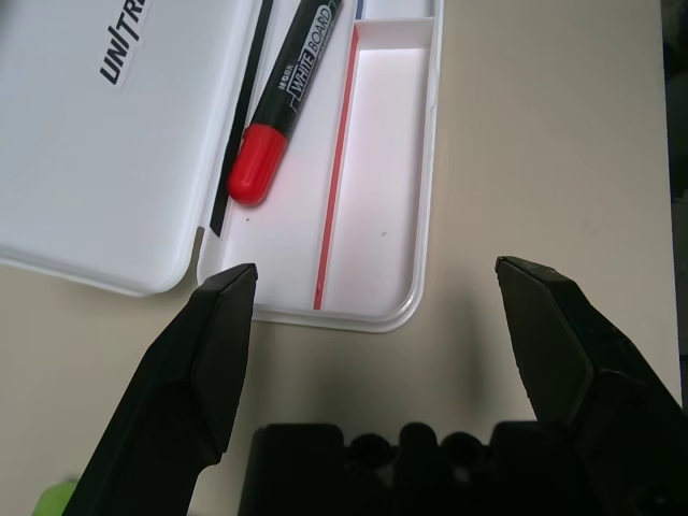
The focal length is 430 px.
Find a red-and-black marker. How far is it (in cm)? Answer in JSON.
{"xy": [269, 133], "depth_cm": 17.6}
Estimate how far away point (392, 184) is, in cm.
17.9
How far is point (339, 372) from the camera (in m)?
0.161
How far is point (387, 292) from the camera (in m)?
0.166
